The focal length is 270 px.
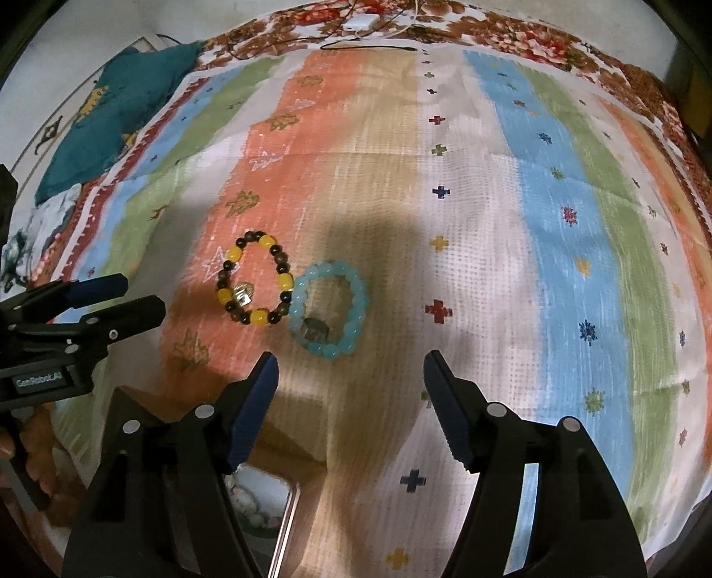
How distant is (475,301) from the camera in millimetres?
186

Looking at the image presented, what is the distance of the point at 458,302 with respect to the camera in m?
0.187

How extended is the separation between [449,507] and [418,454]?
0.046m

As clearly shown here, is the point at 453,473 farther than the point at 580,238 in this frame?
No

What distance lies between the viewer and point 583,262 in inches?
7.23

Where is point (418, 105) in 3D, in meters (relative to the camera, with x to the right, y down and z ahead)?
(0.082, -0.239, 0.285)

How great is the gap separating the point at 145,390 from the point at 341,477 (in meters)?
0.189

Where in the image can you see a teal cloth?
(111, 116)

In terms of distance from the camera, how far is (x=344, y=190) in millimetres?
241

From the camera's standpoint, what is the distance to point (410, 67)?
345 mm

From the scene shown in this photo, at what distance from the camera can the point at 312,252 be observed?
21.9 centimetres

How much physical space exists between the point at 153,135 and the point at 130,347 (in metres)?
0.473

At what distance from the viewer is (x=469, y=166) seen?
0.232m

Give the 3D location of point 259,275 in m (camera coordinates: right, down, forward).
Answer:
(-0.079, -0.013, 0.216)

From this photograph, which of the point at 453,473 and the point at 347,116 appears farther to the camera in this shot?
the point at 347,116

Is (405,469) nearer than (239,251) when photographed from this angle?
Yes

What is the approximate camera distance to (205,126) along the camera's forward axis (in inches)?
13.50

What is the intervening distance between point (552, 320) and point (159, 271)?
0.364 metres
